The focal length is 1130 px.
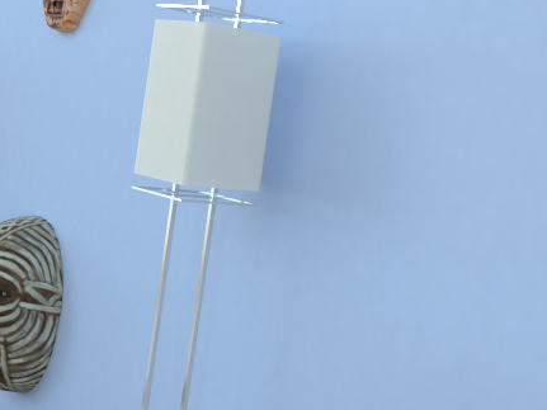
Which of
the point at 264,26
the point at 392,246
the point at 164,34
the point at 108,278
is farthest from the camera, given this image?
the point at 108,278

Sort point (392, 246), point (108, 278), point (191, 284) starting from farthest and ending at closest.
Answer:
point (108, 278) → point (191, 284) → point (392, 246)

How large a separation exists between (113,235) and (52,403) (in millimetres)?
491

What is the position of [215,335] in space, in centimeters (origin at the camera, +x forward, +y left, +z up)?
(239, 12, -27)

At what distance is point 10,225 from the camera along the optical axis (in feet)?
9.73

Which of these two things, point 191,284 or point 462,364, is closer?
point 462,364

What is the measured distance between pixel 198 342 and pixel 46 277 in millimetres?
620

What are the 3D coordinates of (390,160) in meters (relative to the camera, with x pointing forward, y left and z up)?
(2.00, -0.21, 0.08)

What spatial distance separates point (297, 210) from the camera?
7.21 feet

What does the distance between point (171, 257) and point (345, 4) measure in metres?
0.74

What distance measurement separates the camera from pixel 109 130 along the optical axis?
2.77 m

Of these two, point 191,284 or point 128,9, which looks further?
point 128,9

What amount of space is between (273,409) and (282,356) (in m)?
0.11

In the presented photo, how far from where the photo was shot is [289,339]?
2.19m

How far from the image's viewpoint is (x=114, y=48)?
2.78 metres

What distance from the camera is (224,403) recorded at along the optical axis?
2.35 meters

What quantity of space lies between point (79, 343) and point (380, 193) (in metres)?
1.10

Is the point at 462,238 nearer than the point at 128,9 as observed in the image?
Yes

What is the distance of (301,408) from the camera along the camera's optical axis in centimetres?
216

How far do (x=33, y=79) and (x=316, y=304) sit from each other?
1.33 m

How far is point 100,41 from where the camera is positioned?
9.30 feet

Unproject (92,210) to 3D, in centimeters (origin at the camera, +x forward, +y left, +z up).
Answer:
(282, 45, -1)

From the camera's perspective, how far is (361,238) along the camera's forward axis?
2.05 meters
